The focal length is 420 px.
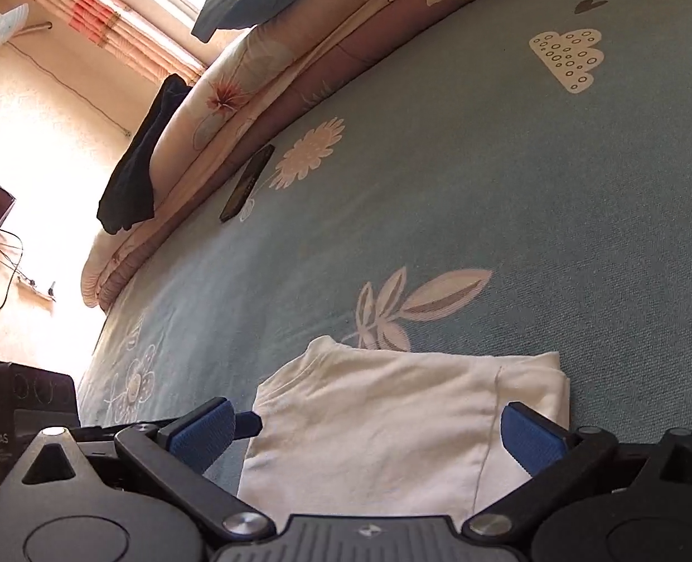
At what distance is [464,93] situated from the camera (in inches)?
15.24

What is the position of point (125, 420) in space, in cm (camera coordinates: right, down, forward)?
(-37.3, 22.6, 59.8)

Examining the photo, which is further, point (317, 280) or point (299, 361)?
point (317, 280)

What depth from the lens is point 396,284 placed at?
0.990 ft

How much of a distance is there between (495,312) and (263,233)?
375 mm

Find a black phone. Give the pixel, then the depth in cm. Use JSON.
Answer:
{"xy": [246, 183], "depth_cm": 73.2}

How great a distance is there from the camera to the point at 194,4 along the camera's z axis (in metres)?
1.977

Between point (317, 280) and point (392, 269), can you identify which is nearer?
point (392, 269)

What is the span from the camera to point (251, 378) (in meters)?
0.376

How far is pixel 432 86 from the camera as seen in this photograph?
0.445 meters

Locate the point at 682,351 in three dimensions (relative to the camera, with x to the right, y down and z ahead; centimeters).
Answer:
(14.9, 2.9, 13.9)

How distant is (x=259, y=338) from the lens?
406 mm

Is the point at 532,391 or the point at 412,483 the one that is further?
the point at 412,483

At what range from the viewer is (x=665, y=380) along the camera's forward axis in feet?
0.456

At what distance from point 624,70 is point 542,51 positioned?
0.355 feet

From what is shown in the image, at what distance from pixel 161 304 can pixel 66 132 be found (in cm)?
198.3

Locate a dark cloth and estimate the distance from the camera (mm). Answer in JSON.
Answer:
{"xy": [143, 159], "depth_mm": 874}

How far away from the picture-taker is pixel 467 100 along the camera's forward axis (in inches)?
14.77

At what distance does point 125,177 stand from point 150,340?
1.399 ft
